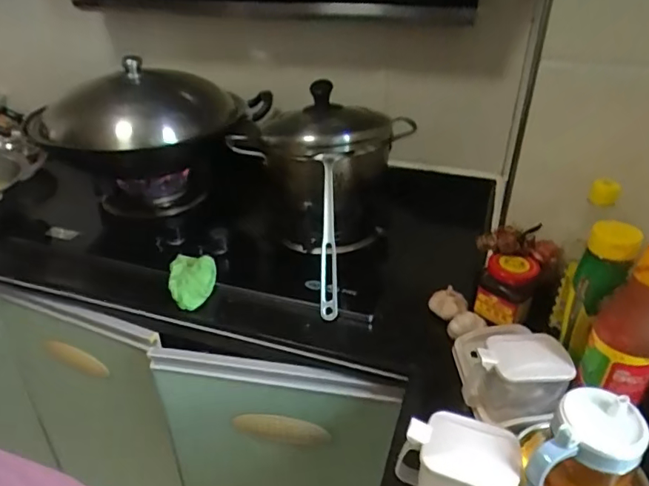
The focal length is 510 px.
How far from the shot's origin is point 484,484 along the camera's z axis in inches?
18.56

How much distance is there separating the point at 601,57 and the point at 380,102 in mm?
524

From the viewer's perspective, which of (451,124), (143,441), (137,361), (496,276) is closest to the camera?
(496,276)

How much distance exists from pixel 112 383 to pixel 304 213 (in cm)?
46.8

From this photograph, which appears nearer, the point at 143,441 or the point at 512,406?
the point at 512,406

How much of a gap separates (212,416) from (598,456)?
599 mm

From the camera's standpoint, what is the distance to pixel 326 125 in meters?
0.82

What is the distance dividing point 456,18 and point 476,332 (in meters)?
0.63

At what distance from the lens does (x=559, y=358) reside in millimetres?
593

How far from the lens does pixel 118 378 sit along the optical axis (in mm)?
920

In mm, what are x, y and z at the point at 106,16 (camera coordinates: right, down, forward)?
(-483, -501, 1126)

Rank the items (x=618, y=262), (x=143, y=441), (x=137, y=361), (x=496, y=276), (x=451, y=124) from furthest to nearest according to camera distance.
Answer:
1. (x=451, y=124)
2. (x=143, y=441)
3. (x=137, y=361)
4. (x=496, y=276)
5. (x=618, y=262)

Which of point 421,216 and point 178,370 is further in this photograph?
point 421,216

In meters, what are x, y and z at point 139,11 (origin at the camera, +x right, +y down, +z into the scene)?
(-0.387, -0.484, 1.064)

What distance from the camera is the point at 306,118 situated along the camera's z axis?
32.76 inches

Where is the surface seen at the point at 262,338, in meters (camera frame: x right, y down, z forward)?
(-0.094, 0.146, 0.772)

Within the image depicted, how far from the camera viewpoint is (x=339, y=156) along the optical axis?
0.81 m

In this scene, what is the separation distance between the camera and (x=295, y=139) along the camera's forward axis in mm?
822

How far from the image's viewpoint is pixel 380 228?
101.9 cm

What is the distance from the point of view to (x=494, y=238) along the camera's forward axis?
0.74m

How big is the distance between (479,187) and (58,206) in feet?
2.96

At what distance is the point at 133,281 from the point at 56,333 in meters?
0.21

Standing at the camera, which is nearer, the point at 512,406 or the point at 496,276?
the point at 512,406
